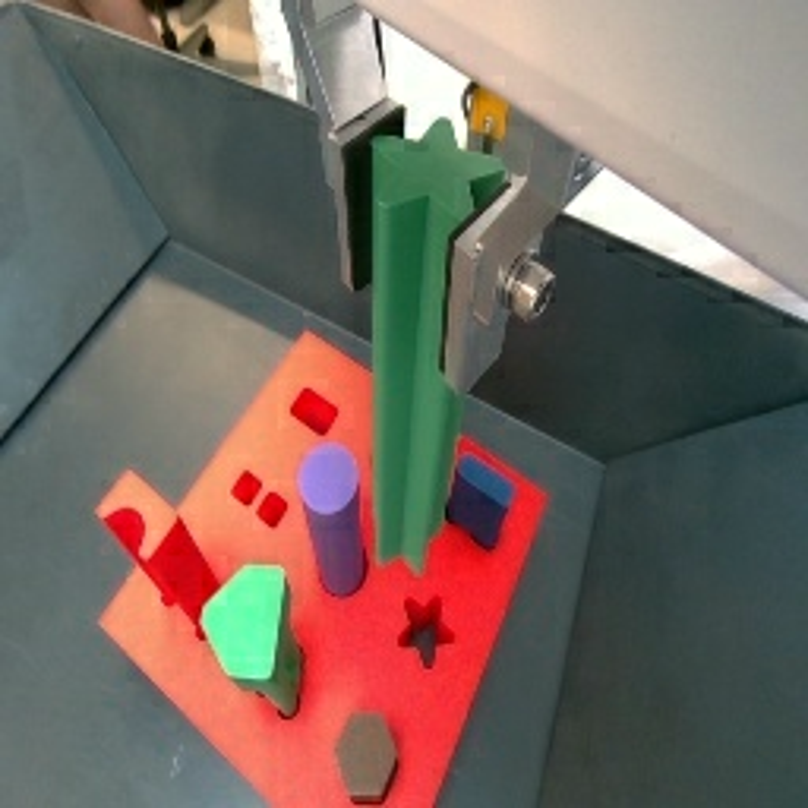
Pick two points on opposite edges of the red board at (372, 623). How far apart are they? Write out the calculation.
Physical span ≈ 22.6 cm
Edges: (189, 496), (471, 692)
Span in pixels = √((471 - 189)² + (692 - 496)²) = 343 px
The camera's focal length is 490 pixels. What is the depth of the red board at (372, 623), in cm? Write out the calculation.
Distance = focal length × physical span / span in pixels = 490 × 22.6 / 343 = 32.3 cm
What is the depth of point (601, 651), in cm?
35.0
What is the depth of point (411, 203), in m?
0.122
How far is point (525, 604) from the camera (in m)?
0.388
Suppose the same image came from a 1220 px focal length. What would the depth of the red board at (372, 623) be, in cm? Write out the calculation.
Distance = focal length × physical span / span in pixels = 1220 × 22.6 / 343 = 80.4 cm
